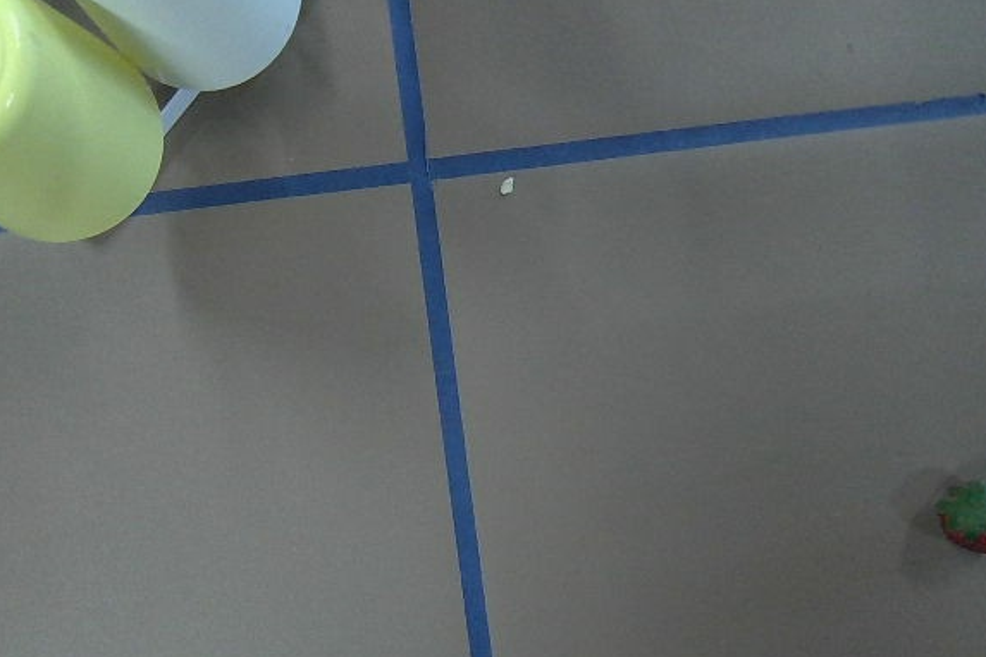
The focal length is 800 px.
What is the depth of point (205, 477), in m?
0.36
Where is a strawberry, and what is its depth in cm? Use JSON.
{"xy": [976, 520], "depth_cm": 35.0}
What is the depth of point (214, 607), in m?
0.37
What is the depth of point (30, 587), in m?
0.36
